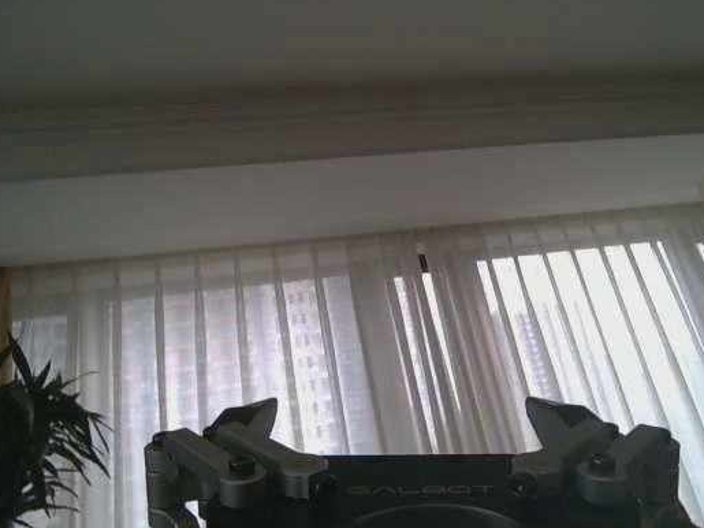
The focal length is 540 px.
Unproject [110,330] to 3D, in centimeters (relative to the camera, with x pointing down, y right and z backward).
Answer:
(31.1, -112.5, -253.3)

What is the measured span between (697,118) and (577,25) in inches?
30.26

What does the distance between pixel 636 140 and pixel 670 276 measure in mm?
1170

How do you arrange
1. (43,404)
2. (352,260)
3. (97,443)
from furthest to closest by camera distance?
(352,260) → (97,443) → (43,404)

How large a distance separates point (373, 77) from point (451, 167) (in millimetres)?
473

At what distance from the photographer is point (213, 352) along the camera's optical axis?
252.2 cm

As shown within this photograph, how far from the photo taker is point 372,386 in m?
2.525

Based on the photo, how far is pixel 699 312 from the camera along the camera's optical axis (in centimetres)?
288.5

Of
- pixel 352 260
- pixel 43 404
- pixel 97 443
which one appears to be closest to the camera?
pixel 43 404

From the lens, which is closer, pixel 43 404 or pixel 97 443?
pixel 43 404

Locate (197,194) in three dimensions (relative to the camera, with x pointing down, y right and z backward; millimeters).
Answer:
(-262, -587, -2087)

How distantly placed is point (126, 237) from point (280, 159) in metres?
0.860

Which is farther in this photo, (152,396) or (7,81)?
(152,396)

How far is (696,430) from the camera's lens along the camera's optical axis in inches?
101.35

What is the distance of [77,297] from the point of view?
2585 millimetres

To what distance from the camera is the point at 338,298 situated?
2695mm

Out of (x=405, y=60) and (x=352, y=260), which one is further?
(x=352, y=260)

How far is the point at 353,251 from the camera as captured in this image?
282.0cm

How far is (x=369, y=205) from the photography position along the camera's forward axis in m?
2.407

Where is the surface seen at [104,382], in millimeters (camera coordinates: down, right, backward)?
(535, -1113, -2441)

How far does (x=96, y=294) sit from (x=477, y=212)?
6.180 ft

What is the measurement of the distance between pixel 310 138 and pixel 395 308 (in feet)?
3.489

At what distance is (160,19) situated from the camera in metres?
1.631
